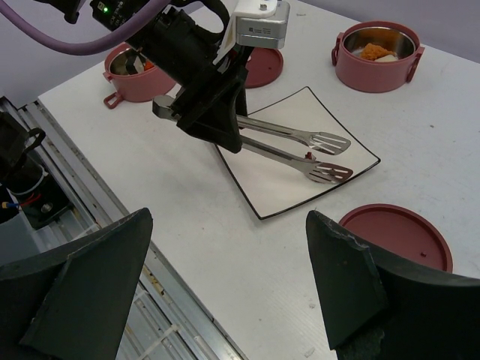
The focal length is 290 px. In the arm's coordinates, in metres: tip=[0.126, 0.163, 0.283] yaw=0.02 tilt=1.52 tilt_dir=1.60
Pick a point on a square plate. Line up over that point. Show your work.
Square plate: at (274, 187)
Where the gripper would land: (261, 325)
Offset right in the image ≈ 0.027 m
Offset up in the image ≈ 0.199 m
Image right, in the arm's axes = (cos(yaw), sin(yaw)) = (cos(0.02), sin(0.02)) = (1.000, 0.020)
Image up, in the arm's axes = (-sin(yaw), cos(yaw)) = (-0.020, 1.000)
Move = offset right × image right + offset up × image up = 0.027 × (1.000, 0.020) + 0.199 × (-0.020, 1.000) = (0.023, 0.200) m
New position = tip + move = (0.126, 0.163) + (0.023, 0.200) = (0.149, 0.363) m
Length of the move = √(0.023² + 0.200²) = 0.201 m
Lined up to begin with (within 0.02 m)? 0.201 ≥ 0.02, so no
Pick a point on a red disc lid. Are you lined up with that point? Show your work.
Red disc lid: at (394, 228)
Where the gripper would land: (261, 325)
Offset right in the image ≈ 0.191 m
Offset up in the image ≈ 0.121 m
Image right, in the arm's axes = (cos(yaw), sin(yaw)) = (cos(0.02), sin(0.02)) = (1.000, 0.020)
Image up, in the arm's axes = (-sin(yaw), cos(yaw)) = (-0.020, 1.000)
Move = offset right × image right + offset up × image up = 0.191 × (1.000, 0.020) + 0.121 × (-0.020, 1.000) = (0.189, 0.125) m
New position = tip + move = (0.126, 0.163) + (0.189, 0.125) = (0.315, 0.288) m
Length of the move = √(0.189² + 0.125²) = 0.227 m
Lined up (within 0.02 m)? 0.227 ≥ 0.02, so no
